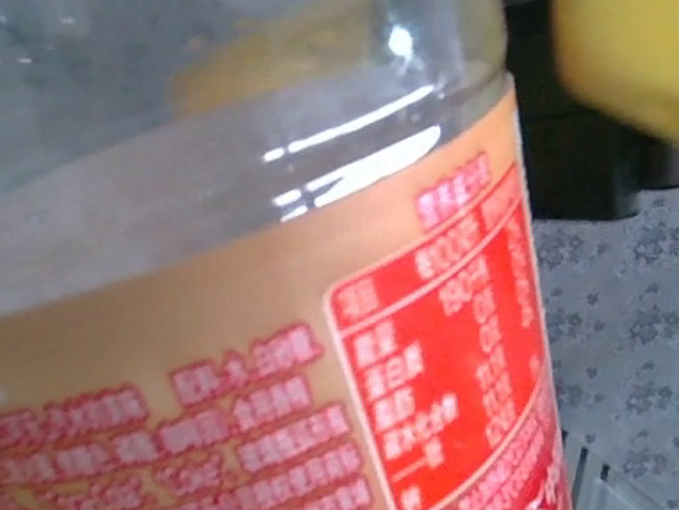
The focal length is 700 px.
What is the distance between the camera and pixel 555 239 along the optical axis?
2.180 feet

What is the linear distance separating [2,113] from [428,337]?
1.30 inches

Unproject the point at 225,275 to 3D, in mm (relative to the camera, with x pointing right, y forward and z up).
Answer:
(-7, 44, -1)

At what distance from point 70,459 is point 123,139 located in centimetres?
2.2

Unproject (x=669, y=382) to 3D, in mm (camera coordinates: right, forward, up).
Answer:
(324, 684, -126)

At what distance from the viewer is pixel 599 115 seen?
0.154 m

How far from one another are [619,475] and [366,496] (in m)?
0.800

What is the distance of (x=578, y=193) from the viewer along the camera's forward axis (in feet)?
0.532

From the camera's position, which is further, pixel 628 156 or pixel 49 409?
pixel 628 156

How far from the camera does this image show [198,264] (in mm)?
44

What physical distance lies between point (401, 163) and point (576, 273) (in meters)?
0.661

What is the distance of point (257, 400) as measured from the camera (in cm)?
4.5

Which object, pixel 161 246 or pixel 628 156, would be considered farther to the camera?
pixel 628 156

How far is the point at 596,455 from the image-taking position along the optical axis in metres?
0.756

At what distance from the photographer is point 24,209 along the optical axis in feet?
0.150

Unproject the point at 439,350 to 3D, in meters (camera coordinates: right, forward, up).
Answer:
(0.007, 0.051, -0.007)

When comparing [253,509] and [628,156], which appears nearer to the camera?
[253,509]

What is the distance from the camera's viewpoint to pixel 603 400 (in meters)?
0.724

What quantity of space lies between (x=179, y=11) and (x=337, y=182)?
1.6 centimetres

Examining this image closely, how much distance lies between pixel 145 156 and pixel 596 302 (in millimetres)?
684

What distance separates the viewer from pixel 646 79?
6.7 cm
